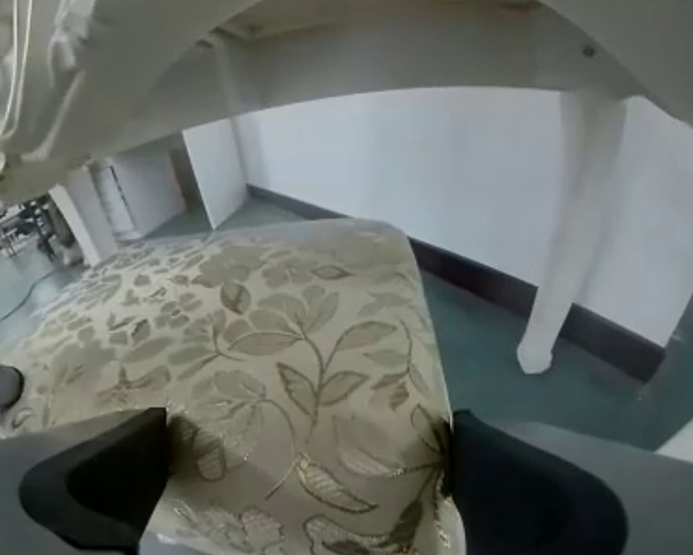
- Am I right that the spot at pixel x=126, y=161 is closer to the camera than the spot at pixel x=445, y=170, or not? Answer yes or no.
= No.
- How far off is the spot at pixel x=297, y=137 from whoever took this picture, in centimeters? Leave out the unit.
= 126.1
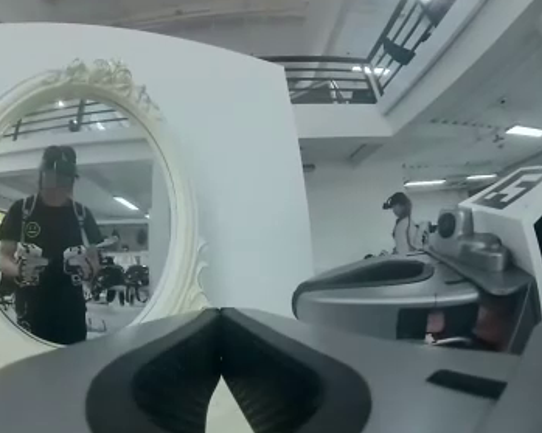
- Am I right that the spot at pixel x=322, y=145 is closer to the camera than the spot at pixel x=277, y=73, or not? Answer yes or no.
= No.
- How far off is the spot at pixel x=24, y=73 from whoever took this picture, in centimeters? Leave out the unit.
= 78.7
